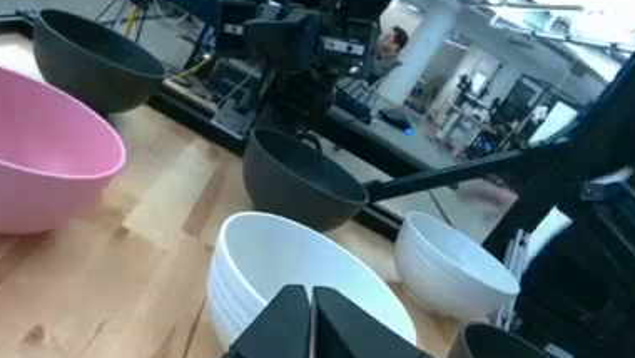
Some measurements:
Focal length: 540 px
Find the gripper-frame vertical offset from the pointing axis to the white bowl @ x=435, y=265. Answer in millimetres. 149mm down
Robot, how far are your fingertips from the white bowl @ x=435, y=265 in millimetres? 395mm
